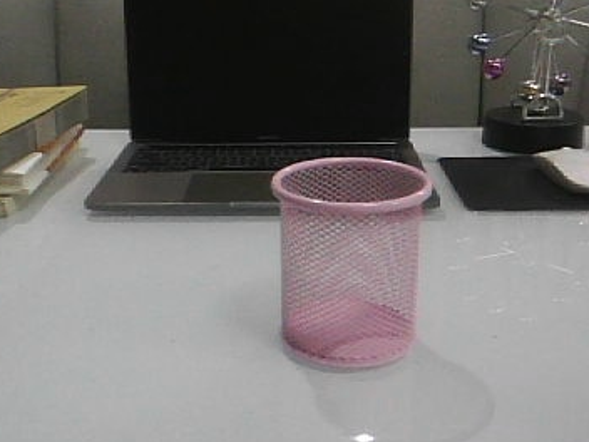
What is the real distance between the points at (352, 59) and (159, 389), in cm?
52.8
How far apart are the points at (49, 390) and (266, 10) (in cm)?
54.4
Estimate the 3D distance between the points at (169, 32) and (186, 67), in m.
0.039
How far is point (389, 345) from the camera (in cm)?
46.3
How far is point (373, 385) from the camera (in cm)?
45.2
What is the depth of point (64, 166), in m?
0.827
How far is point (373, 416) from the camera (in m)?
0.427
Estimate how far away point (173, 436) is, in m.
0.411
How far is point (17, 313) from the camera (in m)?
0.536
